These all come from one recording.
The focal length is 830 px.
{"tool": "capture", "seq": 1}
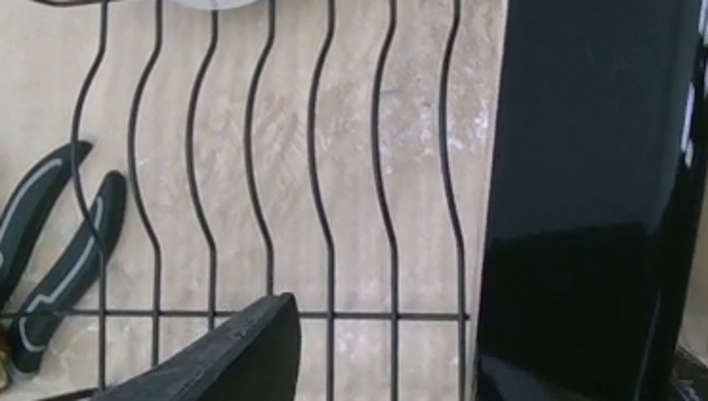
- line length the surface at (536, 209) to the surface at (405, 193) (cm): 22.2
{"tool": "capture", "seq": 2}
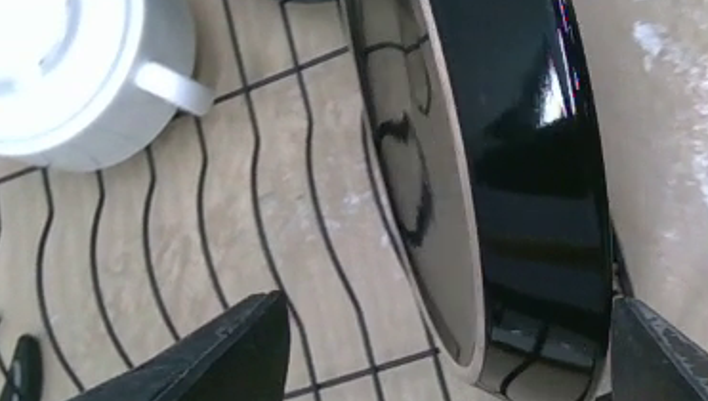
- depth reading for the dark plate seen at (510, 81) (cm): 16.7
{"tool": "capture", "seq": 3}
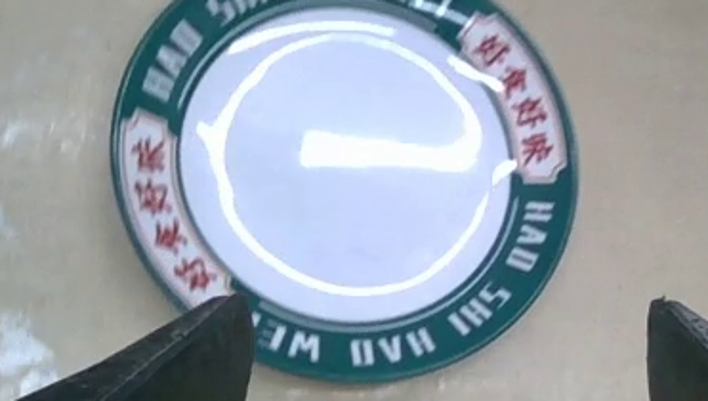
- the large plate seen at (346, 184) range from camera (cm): 37.1
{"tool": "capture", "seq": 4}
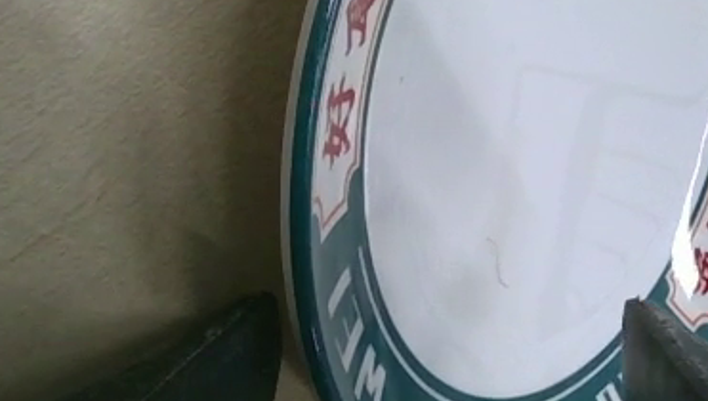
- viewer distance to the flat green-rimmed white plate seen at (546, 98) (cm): 18.7
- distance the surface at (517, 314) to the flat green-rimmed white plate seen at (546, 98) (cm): 5.4
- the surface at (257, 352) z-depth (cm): 13.8
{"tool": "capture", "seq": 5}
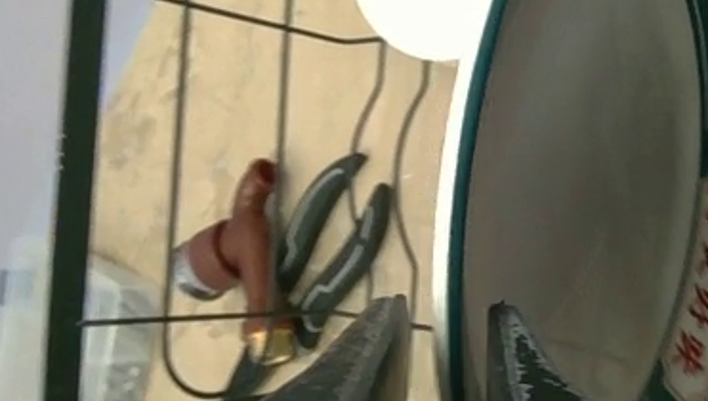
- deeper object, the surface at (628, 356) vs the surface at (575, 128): surface at (628, 356)
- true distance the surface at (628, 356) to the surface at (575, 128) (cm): 6.6
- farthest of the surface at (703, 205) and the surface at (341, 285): surface at (341, 285)
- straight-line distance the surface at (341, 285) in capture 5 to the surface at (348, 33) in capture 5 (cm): 13.5
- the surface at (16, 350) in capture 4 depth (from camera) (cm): 13.1
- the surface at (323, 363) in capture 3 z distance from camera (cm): 33.3
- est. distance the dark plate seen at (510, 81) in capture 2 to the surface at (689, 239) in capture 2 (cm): 18.0
